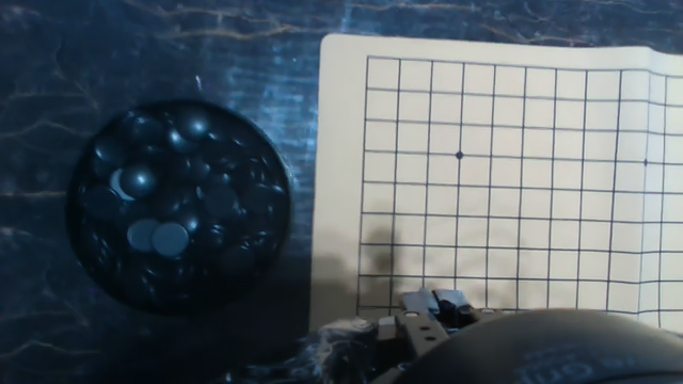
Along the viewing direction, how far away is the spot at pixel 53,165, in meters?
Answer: 0.323 m.
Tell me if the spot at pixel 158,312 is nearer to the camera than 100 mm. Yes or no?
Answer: No.
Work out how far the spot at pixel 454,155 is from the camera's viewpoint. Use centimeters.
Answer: 35.3 cm.
